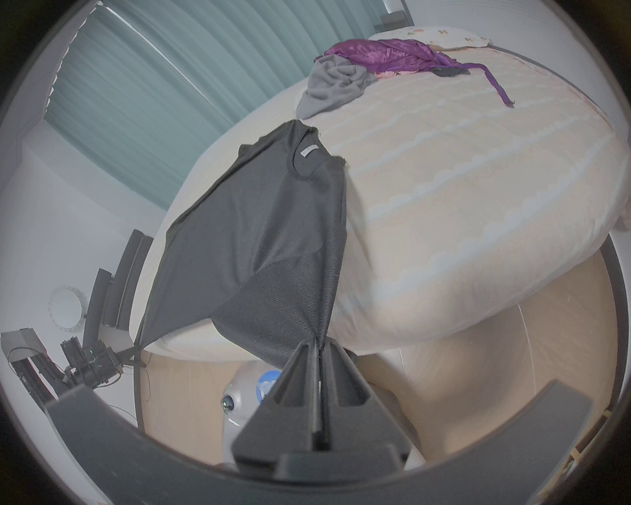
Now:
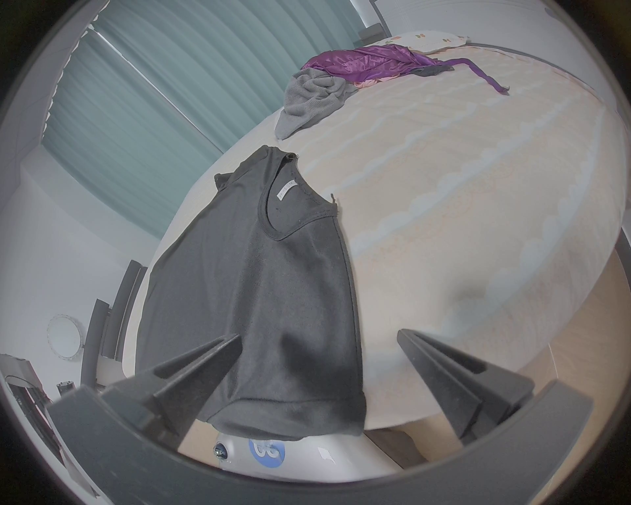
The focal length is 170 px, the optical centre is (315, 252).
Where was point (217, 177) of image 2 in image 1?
[241, 147]
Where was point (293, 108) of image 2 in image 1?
[316, 91]
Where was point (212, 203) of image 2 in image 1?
[233, 173]
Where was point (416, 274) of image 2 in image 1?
[412, 234]
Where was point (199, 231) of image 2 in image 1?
[221, 199]
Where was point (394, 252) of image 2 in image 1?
[398, 219]
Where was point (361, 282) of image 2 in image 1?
[374, 237]
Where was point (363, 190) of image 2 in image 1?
[379, 174]
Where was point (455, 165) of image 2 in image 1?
[449, 164]
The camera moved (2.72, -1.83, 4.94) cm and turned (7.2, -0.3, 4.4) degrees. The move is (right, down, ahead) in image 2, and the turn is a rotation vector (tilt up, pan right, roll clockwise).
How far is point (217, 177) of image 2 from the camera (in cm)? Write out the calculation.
Same point in image 1: (241, 147)
Lens distortion: too large to triangulate
Estimated depth: about 39.6 cm
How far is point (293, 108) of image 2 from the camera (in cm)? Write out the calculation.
Same point in image 1: (316, 91)
Lens distortion: too large to triangulate
Estimated depth: about 30.8 cm
